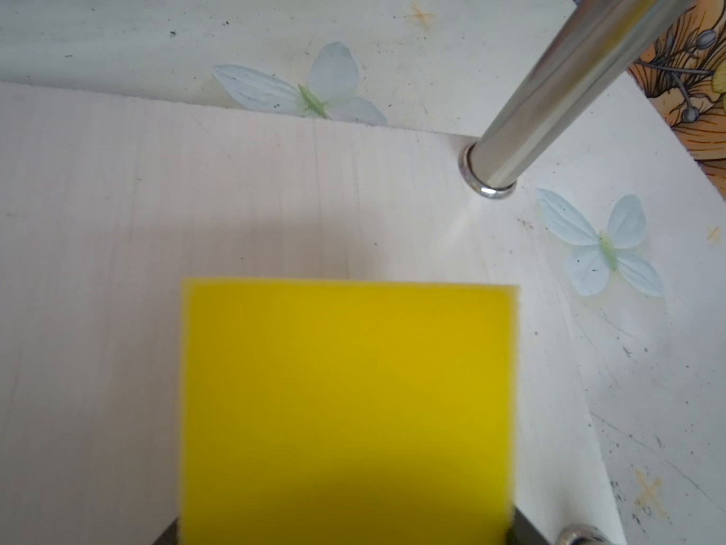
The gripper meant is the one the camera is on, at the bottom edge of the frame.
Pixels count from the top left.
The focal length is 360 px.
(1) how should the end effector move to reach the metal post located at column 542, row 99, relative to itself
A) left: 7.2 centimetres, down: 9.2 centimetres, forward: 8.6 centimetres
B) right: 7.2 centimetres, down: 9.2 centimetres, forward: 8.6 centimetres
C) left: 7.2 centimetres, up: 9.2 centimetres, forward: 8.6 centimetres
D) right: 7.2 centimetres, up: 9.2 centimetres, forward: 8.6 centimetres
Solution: D
